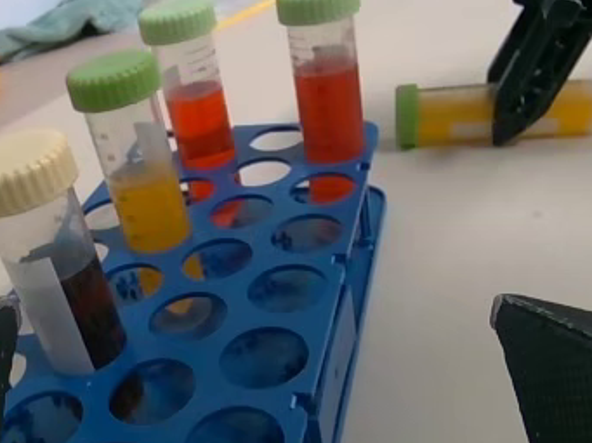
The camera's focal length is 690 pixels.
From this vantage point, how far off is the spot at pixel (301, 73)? 30.3 cm
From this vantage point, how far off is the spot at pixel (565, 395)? 8.8 cm
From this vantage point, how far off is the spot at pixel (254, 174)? 32.9 cm
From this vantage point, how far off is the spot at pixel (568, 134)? 39.4 cm
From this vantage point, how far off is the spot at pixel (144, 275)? 26.0 cm
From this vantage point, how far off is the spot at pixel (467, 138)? 40.4 cm
